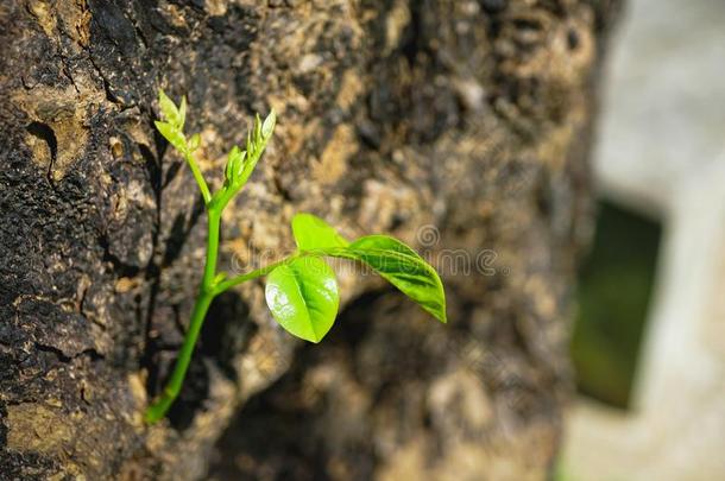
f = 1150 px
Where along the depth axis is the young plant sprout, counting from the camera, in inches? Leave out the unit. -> 10.9
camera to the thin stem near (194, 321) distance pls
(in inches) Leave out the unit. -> 11.6
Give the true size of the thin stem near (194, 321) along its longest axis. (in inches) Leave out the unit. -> 2.2
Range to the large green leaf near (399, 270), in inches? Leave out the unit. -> 10.9
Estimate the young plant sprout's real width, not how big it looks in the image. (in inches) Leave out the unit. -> 3.2
